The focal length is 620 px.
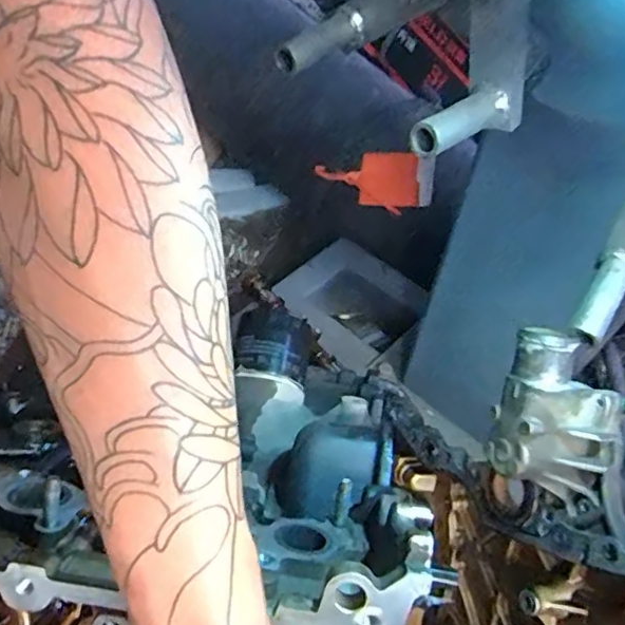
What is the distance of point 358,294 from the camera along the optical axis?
0.967 metres

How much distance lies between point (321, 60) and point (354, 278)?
14.36 inches

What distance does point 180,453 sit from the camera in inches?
7.64

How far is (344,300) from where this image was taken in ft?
3.194

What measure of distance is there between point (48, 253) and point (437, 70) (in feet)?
3.939

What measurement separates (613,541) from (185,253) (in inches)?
12.45

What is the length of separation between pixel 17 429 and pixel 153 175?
12.08 inches

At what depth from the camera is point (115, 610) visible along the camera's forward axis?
0.252 m

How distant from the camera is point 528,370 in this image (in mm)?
373

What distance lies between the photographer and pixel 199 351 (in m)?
0.197

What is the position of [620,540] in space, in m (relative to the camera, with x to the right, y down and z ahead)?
(0.180, 0.133, 0.359)

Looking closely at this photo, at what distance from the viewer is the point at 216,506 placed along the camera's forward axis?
199mm

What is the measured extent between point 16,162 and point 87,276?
0.128ft

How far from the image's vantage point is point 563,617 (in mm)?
415

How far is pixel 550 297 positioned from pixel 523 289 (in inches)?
1.20

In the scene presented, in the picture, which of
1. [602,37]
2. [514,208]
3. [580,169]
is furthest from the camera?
[514,208]

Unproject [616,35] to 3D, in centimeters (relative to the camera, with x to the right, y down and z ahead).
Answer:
(16.8, -15.3, 35.1)

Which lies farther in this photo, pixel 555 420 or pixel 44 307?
pixel 555 420

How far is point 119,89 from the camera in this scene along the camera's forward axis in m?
0.176

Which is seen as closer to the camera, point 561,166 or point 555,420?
point 555,420

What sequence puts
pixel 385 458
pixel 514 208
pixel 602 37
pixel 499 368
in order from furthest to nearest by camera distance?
pixel 499 368, pixel 514 208, pixel 385 458, pixel 602 37

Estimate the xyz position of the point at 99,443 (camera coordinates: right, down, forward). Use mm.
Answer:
(-70, 43, 199)

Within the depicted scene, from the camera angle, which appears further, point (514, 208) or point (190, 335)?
point (514, 208)
